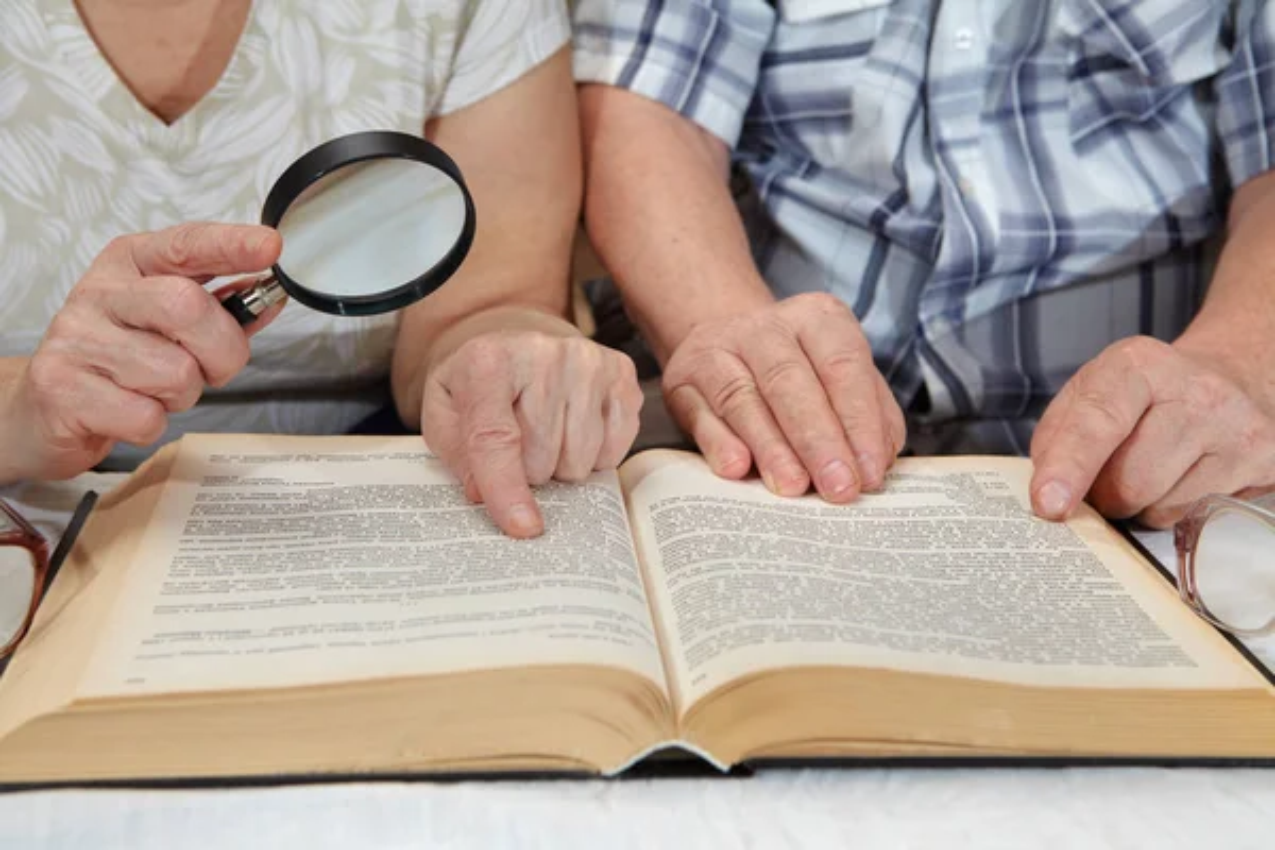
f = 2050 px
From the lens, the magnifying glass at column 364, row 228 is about 70.0 centimetres away.
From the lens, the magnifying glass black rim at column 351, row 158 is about 67.2 centimetres away.
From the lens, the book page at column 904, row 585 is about 68.7 centimetres away.
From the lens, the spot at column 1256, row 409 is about 77.2 centimetres away.
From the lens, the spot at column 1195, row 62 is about 90.7 centimetres away.
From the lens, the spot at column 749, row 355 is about 81.4 centimetres away.
